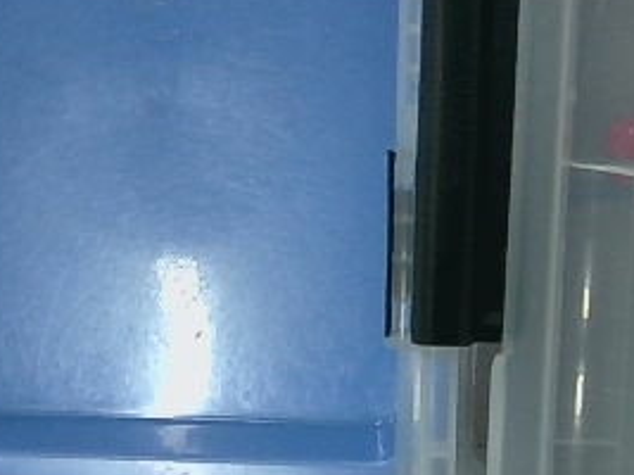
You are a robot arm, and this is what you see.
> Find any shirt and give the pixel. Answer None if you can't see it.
None
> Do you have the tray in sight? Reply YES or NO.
YES
